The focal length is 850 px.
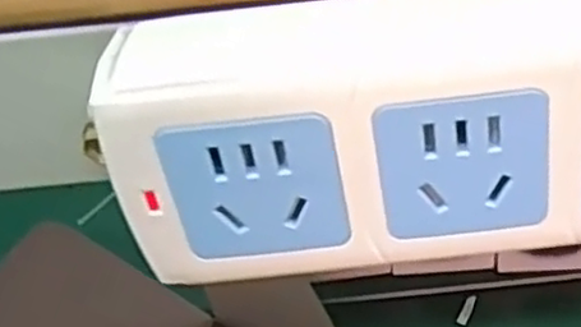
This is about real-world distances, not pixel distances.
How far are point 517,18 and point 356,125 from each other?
0.039 meters

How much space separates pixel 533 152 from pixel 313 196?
45 mm

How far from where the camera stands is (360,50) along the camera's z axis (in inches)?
6.56

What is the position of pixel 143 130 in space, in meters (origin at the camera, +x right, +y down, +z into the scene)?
(-0.027, -0.006, 0.166)

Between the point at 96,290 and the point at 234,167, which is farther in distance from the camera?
the point at 96,290

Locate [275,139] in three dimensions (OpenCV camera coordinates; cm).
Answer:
(-0.3, -0.4, 16.6)

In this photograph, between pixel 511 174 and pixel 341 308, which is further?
pixel 341 308

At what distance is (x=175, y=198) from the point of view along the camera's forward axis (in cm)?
17.5

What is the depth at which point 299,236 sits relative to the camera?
0.179 meters

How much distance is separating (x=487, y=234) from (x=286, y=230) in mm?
42

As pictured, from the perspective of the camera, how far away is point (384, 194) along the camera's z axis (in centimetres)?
17.2

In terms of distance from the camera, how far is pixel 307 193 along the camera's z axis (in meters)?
0.173

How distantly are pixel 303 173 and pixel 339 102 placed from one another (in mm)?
18

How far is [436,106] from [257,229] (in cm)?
4.7

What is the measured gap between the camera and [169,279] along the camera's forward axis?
189 mm

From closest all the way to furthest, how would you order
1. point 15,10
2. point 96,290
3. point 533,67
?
point 533,67
point 15,10
point 96,290

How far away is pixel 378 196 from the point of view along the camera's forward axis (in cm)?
17.2

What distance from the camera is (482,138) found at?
0.534ft

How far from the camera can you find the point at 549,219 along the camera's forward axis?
0.173m

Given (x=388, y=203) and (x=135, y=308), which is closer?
(x=388, y=203)

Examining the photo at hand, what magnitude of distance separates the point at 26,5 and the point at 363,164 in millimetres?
77

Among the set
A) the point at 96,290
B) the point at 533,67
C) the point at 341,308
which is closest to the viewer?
the point at 533,67

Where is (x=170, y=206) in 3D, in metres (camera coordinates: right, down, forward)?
(-0.024, 0.009, 0.177)
